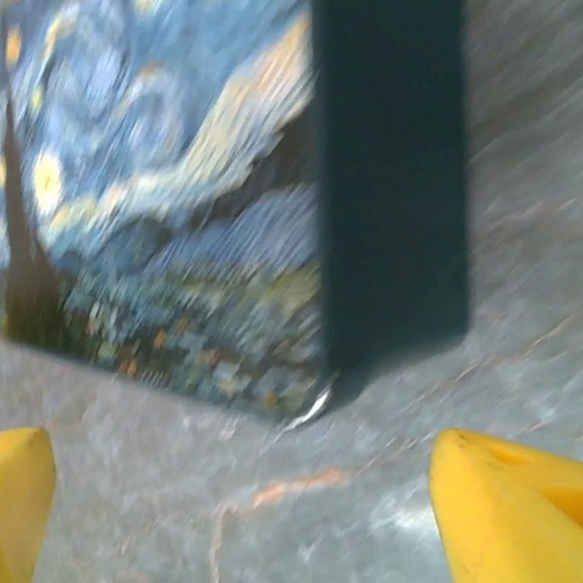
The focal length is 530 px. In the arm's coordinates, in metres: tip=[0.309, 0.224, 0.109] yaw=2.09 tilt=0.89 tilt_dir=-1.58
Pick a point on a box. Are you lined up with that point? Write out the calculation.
Box: at (181, 163)
Where the gripper would land if lowered vertically: (307, 426)
Error right in the picture ≈ -0.037 m
Error up in the picture ≈ 0.054 m
Picture right, in the arm's axes = (cos(yaw), sin(yaw)) = (cos(2.09), sin(2.09)) = (-0.496, 0.868)
Picture up, in the arm's axes = (-sin(yaw), cos(yaw)) = (-0.868, -0.496)
Move = error right · picture right + error up · picture up = -0.037 · (-0.496, 0.868) + 0.054 · (-0.868, -0.496) = (-0.029, -0.059) m
New position = tip + move = (0.309, 0.224) + (-0.029, -0.059) = (0.280, 0.165) m
Length of the move = √((-0.029)² + (-0.059)²) = 0.066 m
Lined up (within 0.02 m)? 0.066 ≥ 0.02, so no
